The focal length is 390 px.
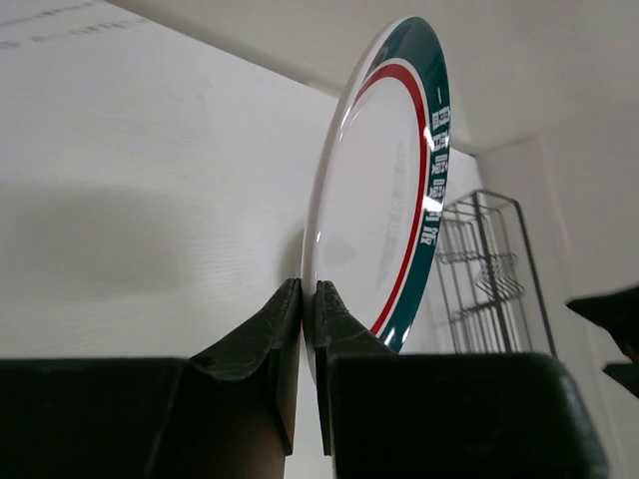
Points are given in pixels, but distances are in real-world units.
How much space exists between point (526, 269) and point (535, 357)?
3.433 feet

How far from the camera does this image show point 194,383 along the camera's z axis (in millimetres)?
40

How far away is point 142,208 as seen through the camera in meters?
0.30

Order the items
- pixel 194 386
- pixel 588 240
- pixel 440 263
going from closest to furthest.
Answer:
1. pixel 194 386
2. pixel 440 263
3. pixel 588 240

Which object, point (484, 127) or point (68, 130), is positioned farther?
point (484, 127)

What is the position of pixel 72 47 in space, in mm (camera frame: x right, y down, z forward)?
(-186, -147, 288)

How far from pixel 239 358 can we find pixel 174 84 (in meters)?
0.34

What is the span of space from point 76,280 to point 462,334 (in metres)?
0.61

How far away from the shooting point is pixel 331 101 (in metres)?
0.54

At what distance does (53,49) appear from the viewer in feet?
0.91

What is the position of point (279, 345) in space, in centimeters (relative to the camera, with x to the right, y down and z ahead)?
(-0.9, 2.2, 8.4)

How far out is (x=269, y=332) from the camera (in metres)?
0.09

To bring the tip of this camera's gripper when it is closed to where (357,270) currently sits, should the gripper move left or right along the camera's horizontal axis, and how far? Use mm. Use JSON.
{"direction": "right", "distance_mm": 24}

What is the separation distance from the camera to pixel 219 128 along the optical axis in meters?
0.38

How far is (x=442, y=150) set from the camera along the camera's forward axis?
25.0cm

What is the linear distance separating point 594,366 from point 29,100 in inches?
42.95

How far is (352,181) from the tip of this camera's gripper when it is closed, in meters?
0.06

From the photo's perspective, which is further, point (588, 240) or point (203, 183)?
point (588, 240)

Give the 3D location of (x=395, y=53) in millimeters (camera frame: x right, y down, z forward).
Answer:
(33, -87, 177)

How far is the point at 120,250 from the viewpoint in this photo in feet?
0.92

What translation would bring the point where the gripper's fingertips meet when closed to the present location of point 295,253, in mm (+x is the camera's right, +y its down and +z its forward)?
(-23, -7, 269)

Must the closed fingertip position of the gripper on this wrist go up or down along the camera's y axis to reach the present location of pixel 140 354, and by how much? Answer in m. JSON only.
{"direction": "down", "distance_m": 0.062}

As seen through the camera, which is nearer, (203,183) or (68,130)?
(68,130)

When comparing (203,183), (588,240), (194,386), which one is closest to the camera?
(194,386)

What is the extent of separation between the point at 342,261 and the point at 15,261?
0.658ft

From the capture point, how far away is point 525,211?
0.96m
